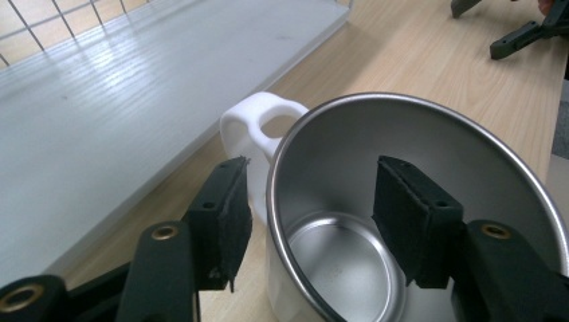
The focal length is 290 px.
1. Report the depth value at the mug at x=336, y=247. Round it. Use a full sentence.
In camera coordinates, the mug at x=336, y=247 has a depth of 17 cm.
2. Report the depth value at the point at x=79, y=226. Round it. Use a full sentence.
In camera coordinates, the point at x=79, y=226 has a depth of 15 cm.
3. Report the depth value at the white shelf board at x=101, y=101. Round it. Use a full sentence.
In camera coordinates, the white shelf board at x=101, y=101 has a depth of 20 cm.
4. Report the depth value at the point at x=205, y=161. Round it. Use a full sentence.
In camera coordinates, the point at x=205, y=161 has a depth of 20 cm.
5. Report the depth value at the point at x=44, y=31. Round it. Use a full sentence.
In camera coordinates, the point at x=44, y=31 has a depth of 25 cm.
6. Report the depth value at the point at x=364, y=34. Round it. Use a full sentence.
In camera coordinates, the point at x=364, y=34 has a depth of 32 cm.
